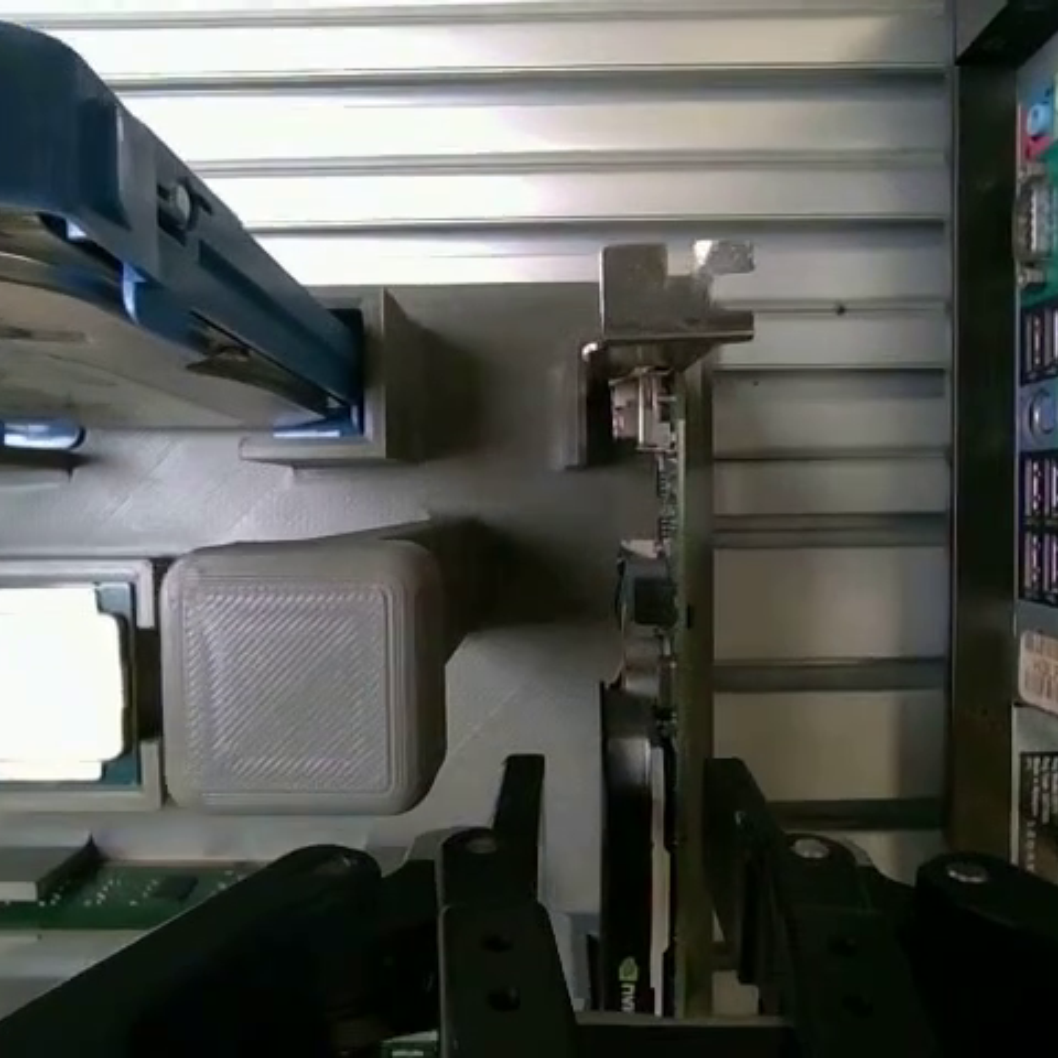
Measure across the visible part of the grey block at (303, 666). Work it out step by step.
Actual span ≈ 2.8 cm
Endpoints: (303, 543), (303, 812)
Apparent span = 812 − 543 = 269 px
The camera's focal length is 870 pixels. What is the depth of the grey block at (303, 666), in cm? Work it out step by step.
Distance = focal length × actual span / apparent span = 870 × 2.8 / 269 = 9.1 cm
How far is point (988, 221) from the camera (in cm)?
21.3
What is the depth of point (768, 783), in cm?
23.9
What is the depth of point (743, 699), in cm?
23.8
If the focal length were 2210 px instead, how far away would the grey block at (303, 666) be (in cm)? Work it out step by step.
Distance = focal length × actual span / apparent span = 2210 × 2.8 / 269 = 23.0 cm
